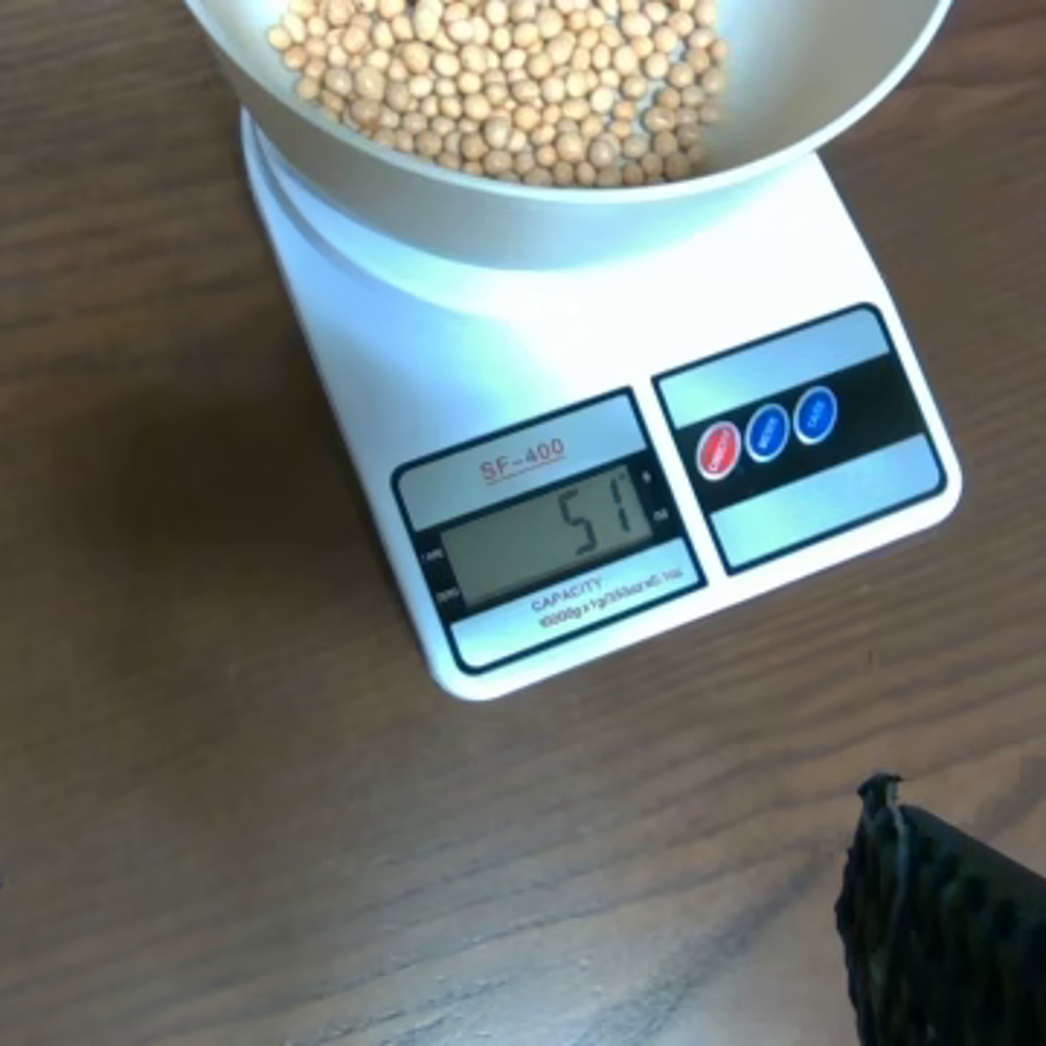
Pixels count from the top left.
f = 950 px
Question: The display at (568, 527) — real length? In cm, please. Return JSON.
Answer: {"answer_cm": 5.0}

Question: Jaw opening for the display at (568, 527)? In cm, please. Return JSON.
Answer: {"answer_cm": 2.0}

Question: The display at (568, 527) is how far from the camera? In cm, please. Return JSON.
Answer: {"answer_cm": 24.0}

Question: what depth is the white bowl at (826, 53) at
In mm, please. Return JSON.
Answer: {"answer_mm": 213}

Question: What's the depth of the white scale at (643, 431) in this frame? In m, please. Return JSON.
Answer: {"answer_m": 0.244}

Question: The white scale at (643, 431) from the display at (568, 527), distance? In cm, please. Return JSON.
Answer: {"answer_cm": 3.2}

